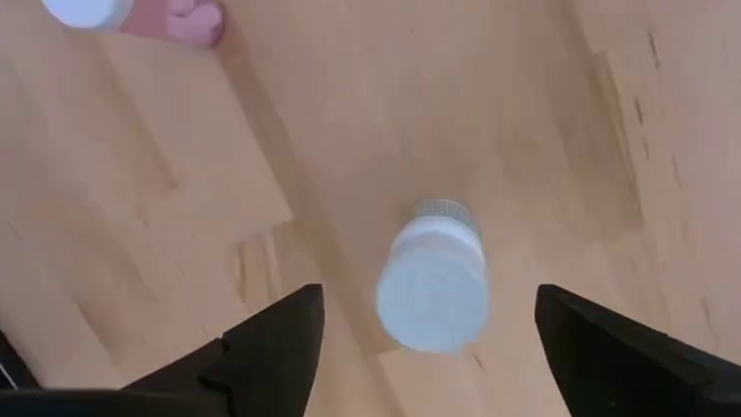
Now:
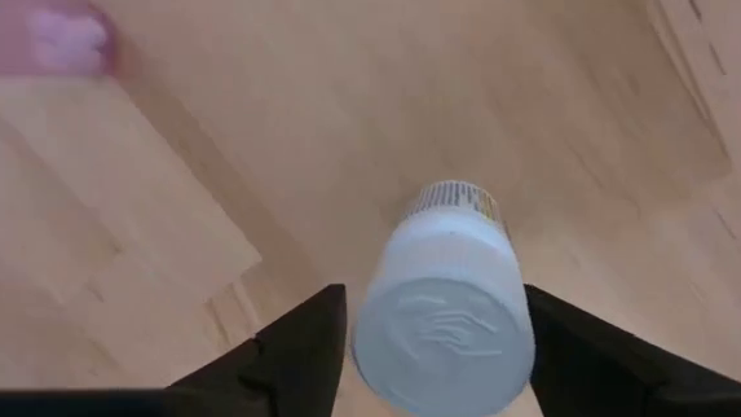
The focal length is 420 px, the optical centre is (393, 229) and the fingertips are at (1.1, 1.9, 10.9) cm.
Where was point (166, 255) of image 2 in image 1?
[214, 199]
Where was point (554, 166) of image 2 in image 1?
[525, 199]
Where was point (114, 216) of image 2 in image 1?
[179, 158]
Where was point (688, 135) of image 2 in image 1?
[620, 196]
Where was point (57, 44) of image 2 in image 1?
[184, 19]
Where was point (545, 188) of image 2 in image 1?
[516, 213]
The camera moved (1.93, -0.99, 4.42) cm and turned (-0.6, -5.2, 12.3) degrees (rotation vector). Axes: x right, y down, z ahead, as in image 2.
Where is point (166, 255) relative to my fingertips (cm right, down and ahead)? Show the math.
Same point in image 1: (214, 199)
Lens distortion: small
Corrected for the turn = (214, 199) rotated by (0.6, 5.2, -12.3) degrees = (255, 229)
Shift in x = 255 - 166 = 89 px
Pixels from centre = 255 - 393 = -138 px
Depth = (focal length * move right - pixels from centre * move ahead) / shift = (420 * 1.93 - (-138) * 4.42) / 89 = (810.6 - (-609.96)) / 89 = 1420.56 / 89 = 16.0 cm
Right of the camera = (x - centre x) * depth / focal length = (166 - 393) * 16.0 / 420 = -8.6 cm
Down from the camera = (y - centre y) * depth / focal length = (255 - 229) * 16.0 / 420 = 1.0 cm
Offset = (right, down, depth) - fingertips = (-8.6, 1.0, 16.0) - (1.1, 1.9, 10.9) = (-9.7, -0.9, 5.1) cm
Between the fingers? no
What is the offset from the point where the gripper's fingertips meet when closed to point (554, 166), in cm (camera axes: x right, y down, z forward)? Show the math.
Same point in image 1: (525, 199)
Lens distortion: small
Corrected for the turn = (525, 199) rotated by (0.6, 5.2, -12.3) degrees = (558, 161)
Shift in y = 161 - 166 = -5 px, too small to triangulate
Estimated depth ≈ 12.6 cm
Right of the camera = (x - centre x) * depth / focal length = (554 - 393) * 12.6 / 420 = 4.8 cm
Down from the camera = (y - centre y) * depth / focal length = (166 - 229) * 12.6 / 420 = -1.9 cm
Offset = (right, down, depth) - fingertips = (4.8, -1.9, 12.6) - (1.1, 1.9, 10.9) = (3.7, -3.8, 1.7) cm
Between the fingers? no
